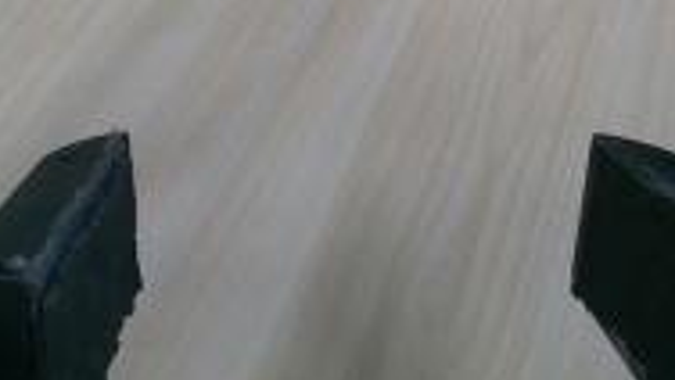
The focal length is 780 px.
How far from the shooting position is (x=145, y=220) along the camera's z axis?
19.8 centimetres

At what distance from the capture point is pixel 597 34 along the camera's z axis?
0.27 metres

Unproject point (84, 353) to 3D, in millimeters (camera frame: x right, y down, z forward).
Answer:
(-26, 17, 80)

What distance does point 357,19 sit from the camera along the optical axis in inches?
10.03

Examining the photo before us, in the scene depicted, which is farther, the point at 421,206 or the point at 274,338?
the point at 421,206

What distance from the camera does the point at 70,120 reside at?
0.21 metres

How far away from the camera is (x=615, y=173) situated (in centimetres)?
9.6

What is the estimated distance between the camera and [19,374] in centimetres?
6.9

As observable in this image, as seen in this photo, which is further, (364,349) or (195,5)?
(195,5)

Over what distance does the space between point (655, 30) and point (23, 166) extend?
0.694ft

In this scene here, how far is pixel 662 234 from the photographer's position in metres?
0.09

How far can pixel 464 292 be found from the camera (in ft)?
0.66

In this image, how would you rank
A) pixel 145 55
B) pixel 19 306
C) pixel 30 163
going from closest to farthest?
pixel 19 306, pixel 30 163, pixel 145 55

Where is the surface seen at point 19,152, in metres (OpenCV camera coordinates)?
(-0.085, -0.010, 0.204)

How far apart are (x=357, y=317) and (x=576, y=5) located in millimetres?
150

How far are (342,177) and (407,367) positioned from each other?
0.06 metres

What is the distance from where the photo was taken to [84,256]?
79mm

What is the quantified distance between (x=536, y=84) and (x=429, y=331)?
97 millimetres

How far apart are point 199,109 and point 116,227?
0.440 feet

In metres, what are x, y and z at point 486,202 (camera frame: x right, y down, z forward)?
(0.041, 0.003, 0.218)

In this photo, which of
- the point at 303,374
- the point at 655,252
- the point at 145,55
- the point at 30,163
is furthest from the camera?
the point at 145,55

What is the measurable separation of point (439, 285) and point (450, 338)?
14 millimetres

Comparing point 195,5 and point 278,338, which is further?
point 195,5
